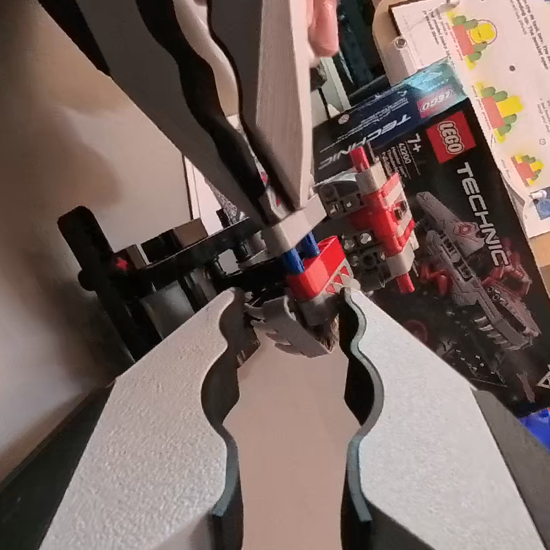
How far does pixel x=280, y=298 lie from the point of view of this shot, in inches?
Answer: 6
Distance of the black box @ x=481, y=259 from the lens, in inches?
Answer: 15
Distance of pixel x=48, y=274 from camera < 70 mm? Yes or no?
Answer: no
